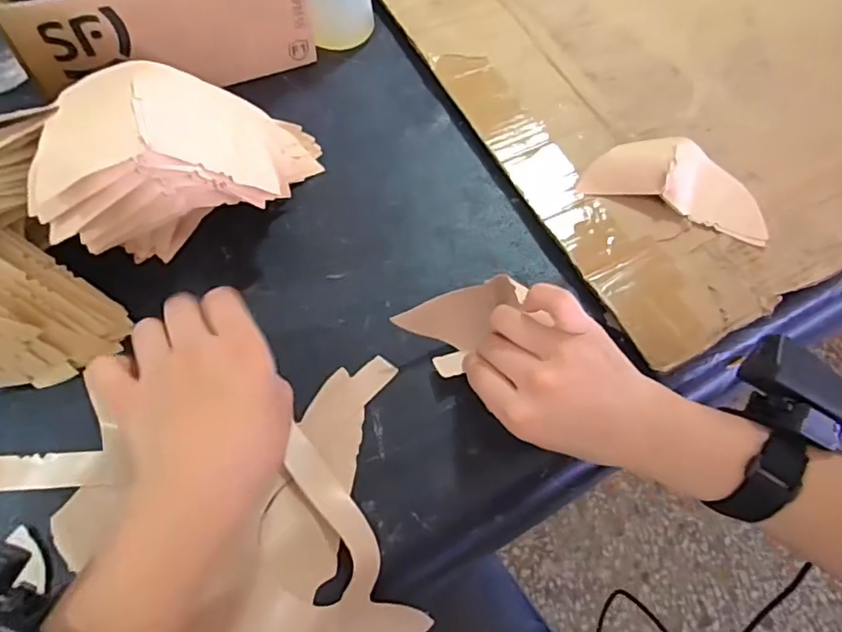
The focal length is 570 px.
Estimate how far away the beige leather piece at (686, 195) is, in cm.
43.2
